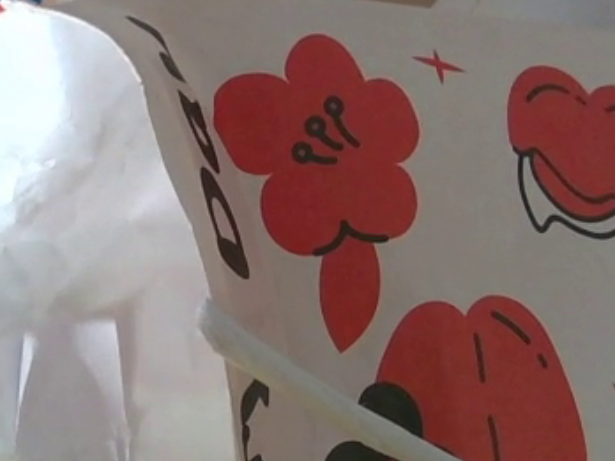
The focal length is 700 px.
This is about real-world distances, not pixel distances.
Distance (point column 27, row 412, point column 508, row 2)	29.9 centimeters
point column 20, row 460 observed depth	19.0 centimeters
distance from point column 20, row 460 to point column 11, row 385	2.1 centimeters
closer to camera (point column 27, row 412 vs point column 508, row 2)	point column 27, row 412
